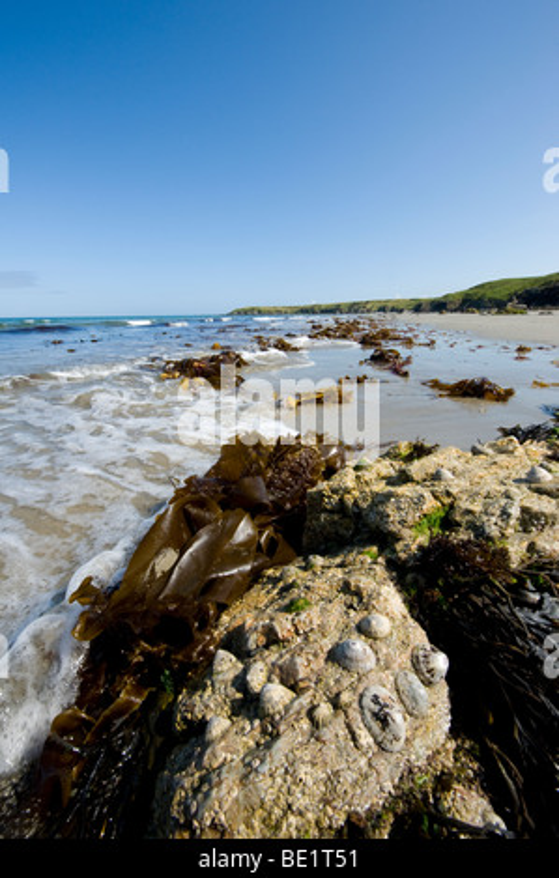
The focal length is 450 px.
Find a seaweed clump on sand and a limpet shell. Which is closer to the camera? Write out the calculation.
Seaweed clump on sand: pixel (167, 626), depth ≈ 43.3 cm
Limpet shell: pixel (382, 718), depth ≈ 30.9 cm
Compare the depths: 30.9 < 43.3
Closer to the camera: limpet shell
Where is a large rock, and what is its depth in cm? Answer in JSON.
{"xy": [301, 708], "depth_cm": 32.0}
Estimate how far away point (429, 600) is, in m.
0.404
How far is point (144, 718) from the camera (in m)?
0.381
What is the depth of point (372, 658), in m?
0.342
